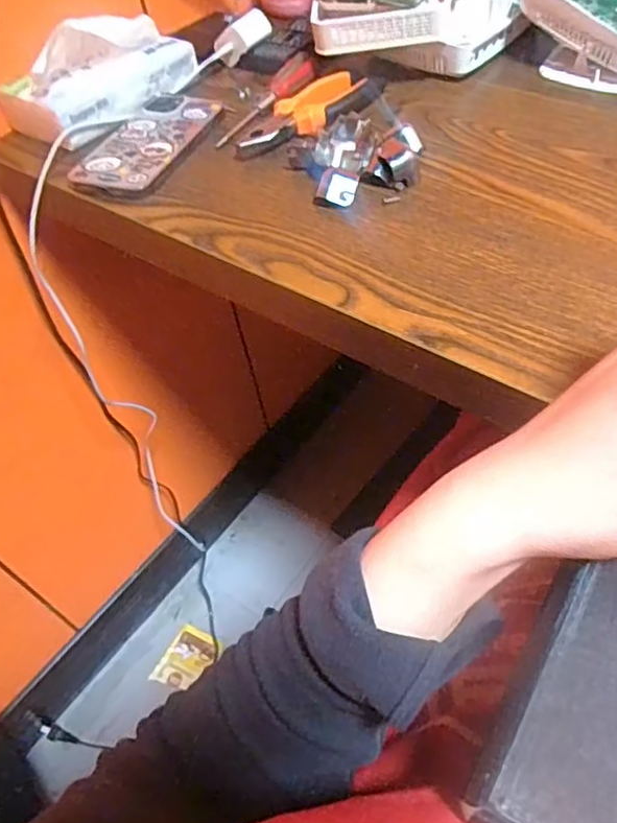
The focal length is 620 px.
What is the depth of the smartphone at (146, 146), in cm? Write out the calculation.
Edge pixels: (95, 192), (201, 98)
True size across the view ≈ 11.7 cm
Apparent size = √((201 - 95)² + (192 - 98)²) = 142 px
Depth = focal length × true size / apparent size = 620 × 11.7 / 142 = 51.1 cm
